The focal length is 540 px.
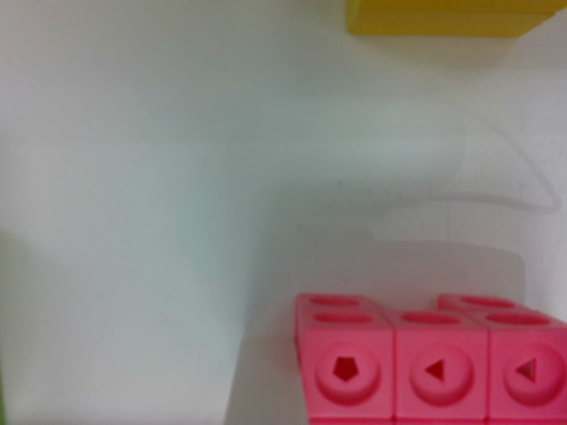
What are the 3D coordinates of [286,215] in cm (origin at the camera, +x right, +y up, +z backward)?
(0.0, -0.1, -14.9)

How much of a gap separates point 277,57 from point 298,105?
0.014 metres

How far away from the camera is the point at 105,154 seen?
147 mm

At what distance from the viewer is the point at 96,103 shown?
5.74 inches

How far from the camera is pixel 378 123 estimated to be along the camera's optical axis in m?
0.149

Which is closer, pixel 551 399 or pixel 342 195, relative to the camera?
pixel 551 399

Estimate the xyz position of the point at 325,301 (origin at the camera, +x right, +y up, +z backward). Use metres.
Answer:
(0.011, -0.024, -0.143)

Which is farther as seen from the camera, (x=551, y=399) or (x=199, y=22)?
(x=199, y=22)

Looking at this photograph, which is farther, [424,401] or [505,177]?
[505,177]

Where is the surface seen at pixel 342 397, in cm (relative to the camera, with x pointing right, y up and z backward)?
(1.2, -4.0, -11.6)

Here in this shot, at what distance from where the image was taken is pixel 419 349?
0.116 meters

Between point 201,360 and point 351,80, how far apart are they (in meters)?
0.087

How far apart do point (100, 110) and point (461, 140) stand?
0.322ft

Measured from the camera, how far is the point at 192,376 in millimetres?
150

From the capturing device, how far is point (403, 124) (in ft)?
0.489

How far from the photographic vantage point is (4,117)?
14.5cm

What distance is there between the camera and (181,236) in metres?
0.148

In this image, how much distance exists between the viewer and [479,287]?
0.499ft

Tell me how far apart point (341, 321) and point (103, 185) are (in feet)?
0.239

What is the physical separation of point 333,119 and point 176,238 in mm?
54

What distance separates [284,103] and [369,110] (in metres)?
0.023
